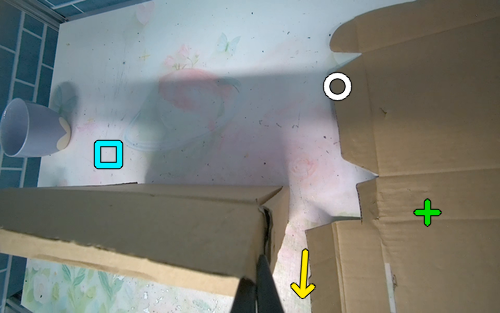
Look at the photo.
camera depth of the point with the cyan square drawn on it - 15 inches
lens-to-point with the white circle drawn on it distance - 10 inches
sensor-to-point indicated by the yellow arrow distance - 10 inches
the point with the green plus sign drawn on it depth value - 8 inches
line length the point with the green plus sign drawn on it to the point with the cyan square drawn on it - 22 inches
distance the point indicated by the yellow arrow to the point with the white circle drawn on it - 11 inches
